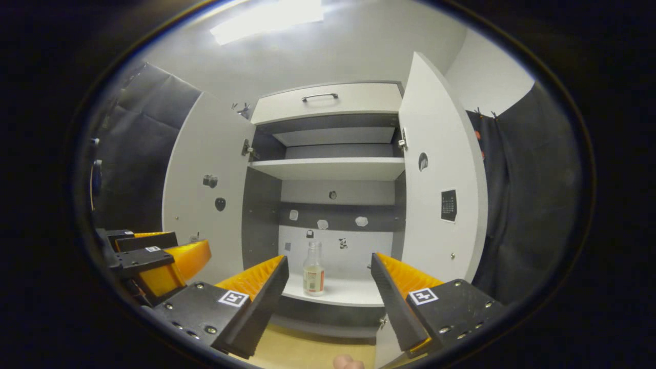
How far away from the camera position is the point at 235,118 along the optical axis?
1.180ft

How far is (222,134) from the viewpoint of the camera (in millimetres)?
322

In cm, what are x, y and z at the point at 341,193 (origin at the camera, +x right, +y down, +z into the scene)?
(5.7, 2.7, 71.2)

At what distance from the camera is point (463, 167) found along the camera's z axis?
126 mm

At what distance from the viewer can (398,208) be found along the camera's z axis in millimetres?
520

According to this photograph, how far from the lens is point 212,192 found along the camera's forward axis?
0.31 m

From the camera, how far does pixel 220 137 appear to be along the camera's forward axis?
31.9 centimetres

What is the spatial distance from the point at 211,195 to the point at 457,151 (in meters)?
0.45

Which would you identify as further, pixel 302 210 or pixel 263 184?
pixel 302 210

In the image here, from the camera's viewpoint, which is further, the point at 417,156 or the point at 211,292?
the point at 417,156

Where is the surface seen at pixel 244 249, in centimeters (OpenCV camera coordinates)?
(-26.0, 21.3, 42.7)

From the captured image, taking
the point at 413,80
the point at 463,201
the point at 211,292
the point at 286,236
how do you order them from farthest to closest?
1. the point at 286,236
2. the point at 413,80
3. the point at 463,201
4. the point at 211,292

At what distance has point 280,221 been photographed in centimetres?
73.3

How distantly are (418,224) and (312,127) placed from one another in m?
0.45

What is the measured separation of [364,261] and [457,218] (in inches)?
23.93

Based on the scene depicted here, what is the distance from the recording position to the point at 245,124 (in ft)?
1.35

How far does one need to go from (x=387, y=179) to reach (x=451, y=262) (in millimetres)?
522

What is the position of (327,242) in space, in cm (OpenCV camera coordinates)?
(-0.6, 27.2, 69.5)

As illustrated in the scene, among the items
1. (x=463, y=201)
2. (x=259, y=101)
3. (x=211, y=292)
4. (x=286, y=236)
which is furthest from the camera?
(x=286, y=236)

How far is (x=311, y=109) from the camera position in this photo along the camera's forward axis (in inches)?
17.21

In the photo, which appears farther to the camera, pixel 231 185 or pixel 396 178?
pixel 396 178

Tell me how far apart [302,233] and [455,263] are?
26.28 inches

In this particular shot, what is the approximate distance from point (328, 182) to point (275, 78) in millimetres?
1282
